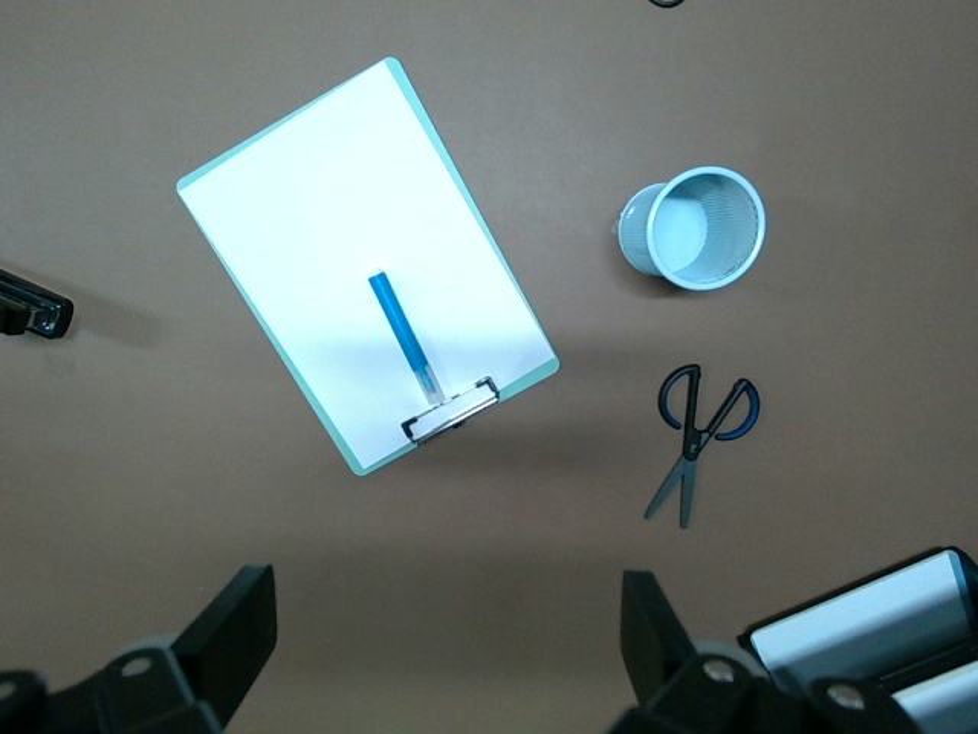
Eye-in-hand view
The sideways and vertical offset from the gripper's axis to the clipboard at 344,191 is 11.5 centimetres to the left and 17.3 centimetres up.
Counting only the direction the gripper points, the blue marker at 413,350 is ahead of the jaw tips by 37.6 centimetres.
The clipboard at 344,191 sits 43.0 centimetres from the gripper's fingertips.
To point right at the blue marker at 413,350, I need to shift 5.7 centimetres to the left and 3.3 centimetres up.
